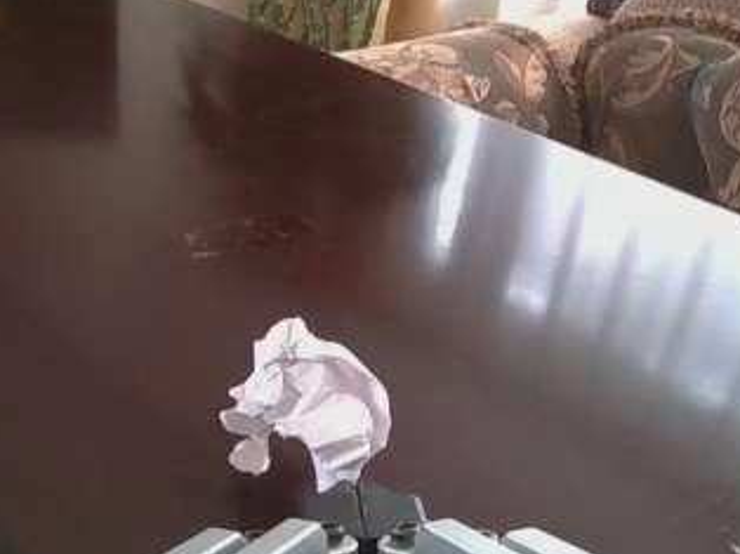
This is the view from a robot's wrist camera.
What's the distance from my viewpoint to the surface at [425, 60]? Approx. 54.3 inches
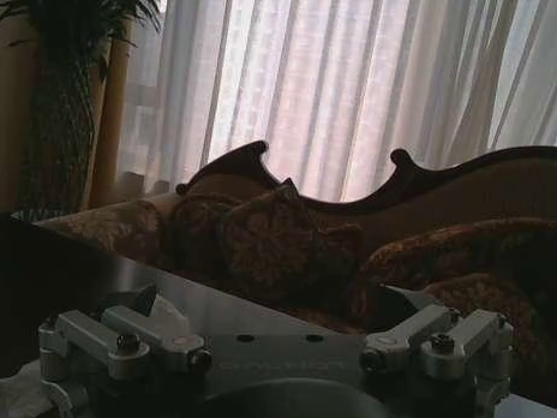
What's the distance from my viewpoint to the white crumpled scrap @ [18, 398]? Approx. 14.0 inches
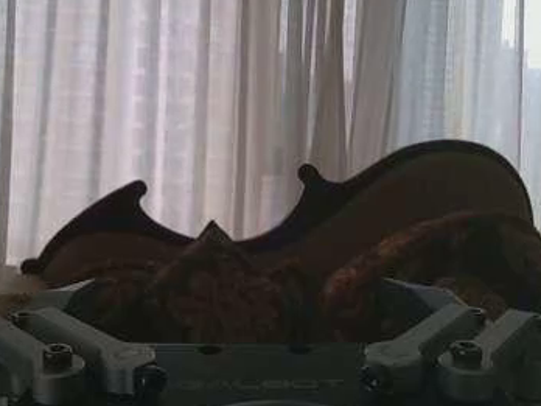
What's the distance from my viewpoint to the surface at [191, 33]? Approx. 96.3 inches
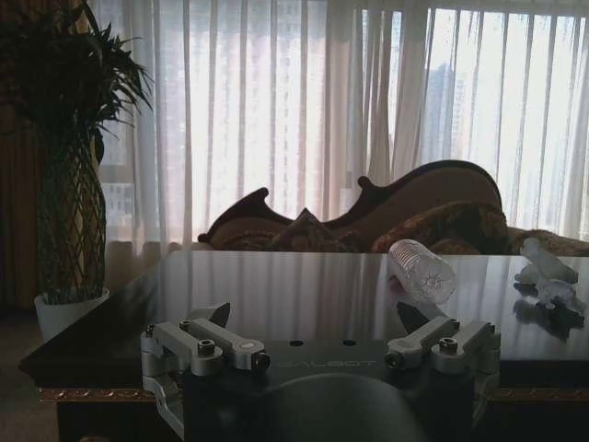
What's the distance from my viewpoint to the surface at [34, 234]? Approx. 89.5 inches
